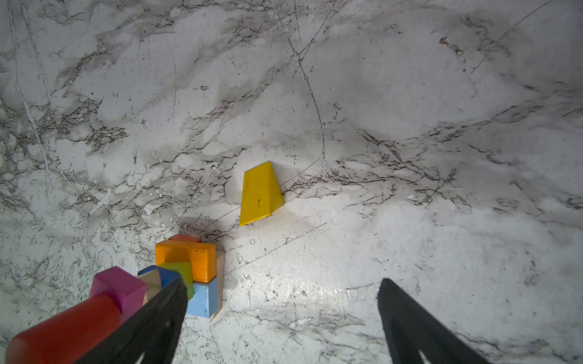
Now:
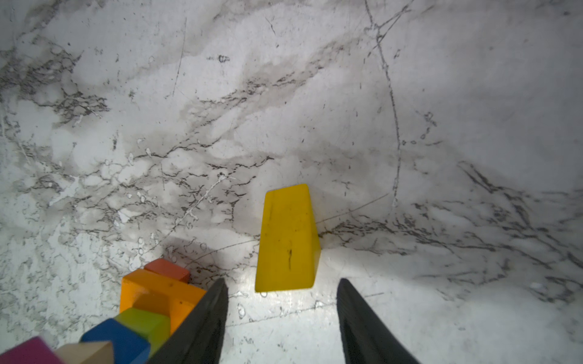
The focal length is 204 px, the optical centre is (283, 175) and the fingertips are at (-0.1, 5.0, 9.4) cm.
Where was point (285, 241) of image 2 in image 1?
[255, 195]
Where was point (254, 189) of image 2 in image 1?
[236, 171]
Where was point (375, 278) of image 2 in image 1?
[320, 214]
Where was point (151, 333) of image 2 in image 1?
[180, 269]
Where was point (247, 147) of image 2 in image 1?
[228, 144]
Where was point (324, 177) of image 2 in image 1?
[280, 155]
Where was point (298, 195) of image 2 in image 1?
[263, 168]
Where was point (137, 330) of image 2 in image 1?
[170, 269]
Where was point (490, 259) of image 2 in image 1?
[384, 186]
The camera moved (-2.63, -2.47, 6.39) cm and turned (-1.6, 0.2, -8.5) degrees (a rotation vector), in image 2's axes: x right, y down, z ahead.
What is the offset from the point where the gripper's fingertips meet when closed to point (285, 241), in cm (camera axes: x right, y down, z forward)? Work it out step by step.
In image 1: (255, 195)
Lens distortion: small
With the camera's turn undone = (255, 195) rotated by (1.6, -0.2, 8.5) degrees = (252, 185)
Disparity in y = 185 - 241 = -56 px
Pixels from centre = 185 - 175 = 10 px
Depth = (focal length · move down - pixels from centre · move ahead) / disparity = (204 · (-2.47) - 10 · 6.39) / (-56) = (-503.88 - 63.9) / (-56) = -567.78 / (-56) = 10.1 cm
Right of the camera ≈ 0.1 cm
Down from the camera ≈ 3.1 cm
From the fingertips = (right, down, depth) - fingertips = (0.1, 3.1, 10.1) - (-0.1, 5.0, 9.4) = (0.2, -1.9, 0.7) cm
Between the fingers? maybe
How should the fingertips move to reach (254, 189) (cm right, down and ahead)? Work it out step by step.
In image 1: (236, 171)
Lens distortion: small, but non-square pixels can throw off triangulation
Estimated depth ≈ 13.9 cm
Right of the camera = (x - centre x) · depth / focal length = (254 - 283) · 13.9 / 204 = -2.0 cm
Down from the camera = (y - centre y) · depth / focal length = (189 - 175) · 13.9 / 204 = 1.0 cm
From the fingertips = (right, down, depth) - fingertips = (-2.0, 1.0, 13.9) - (-0.1, 5.0, 9.4) = (-1.9, -4.0, 4.5) cm
Between the fingers? no
